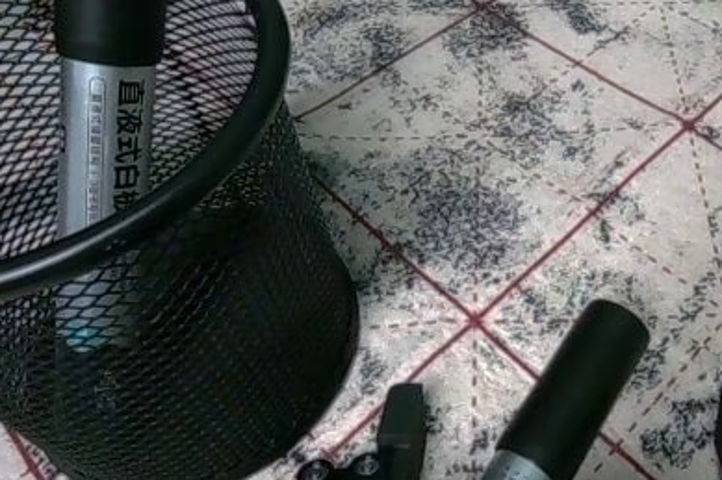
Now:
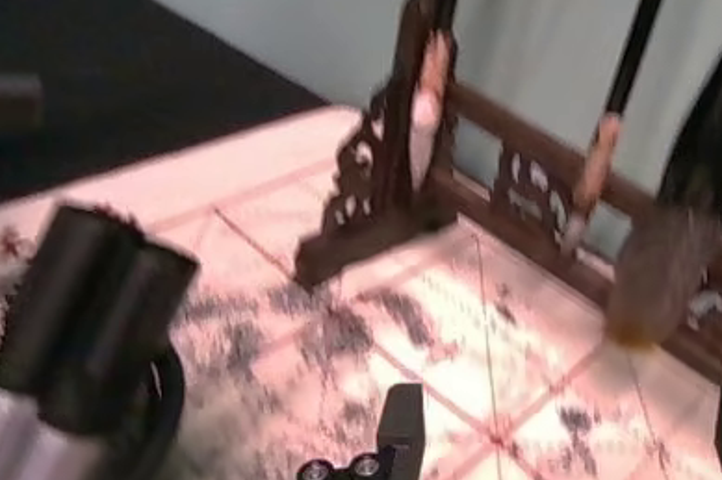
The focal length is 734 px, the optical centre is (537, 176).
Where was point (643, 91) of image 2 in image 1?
out of view
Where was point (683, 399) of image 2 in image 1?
out of view
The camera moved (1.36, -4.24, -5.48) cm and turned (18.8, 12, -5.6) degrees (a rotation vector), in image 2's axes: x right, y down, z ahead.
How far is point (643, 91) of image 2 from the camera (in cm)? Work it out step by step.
In image 1: out of view, so can't triangulate
Depth ~ 38.2 cm
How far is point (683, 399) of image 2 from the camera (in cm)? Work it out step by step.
In image 1: out of view, so can't triangulate
Depth ~ 36.0 cm
